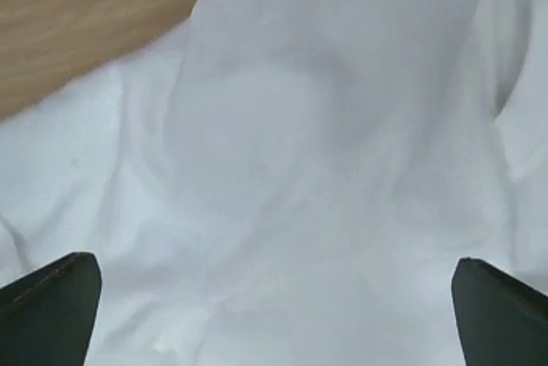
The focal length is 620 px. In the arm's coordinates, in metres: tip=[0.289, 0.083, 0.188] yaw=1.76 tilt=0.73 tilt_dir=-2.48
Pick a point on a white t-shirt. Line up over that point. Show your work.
White t-shirt: at (387, 103)
Spot straight below the gripper: (404, 161)
Error right in the image ≈ -0.009 m
Error up in the image ≈ 0.027 m
Image right, in the arm's axes = (cos(yaw), sin(yaw)) = (cos(1.76), sin(1.76)) = (-0.188, 0.982)
Image up, in the arm's axes = (-sin(yaw), cos(yaw)) = (-0.982, -0.188)
Move = error right × image right + error up × image up = -0.009 × (-0.188, 0.982) + 0.027 × (-0.982, -0.188) = (-0.025, -0.014) m
Target = tip + move = (0.289, 0.083) + (-0.025, -0.014) = (0.264, 0.069) m
Length of the move = √((-0.025)² + (-0.014)²) = 0.029 m
Lined up already (within 0.02 m)? 0.029 ≥ 0.02, so no
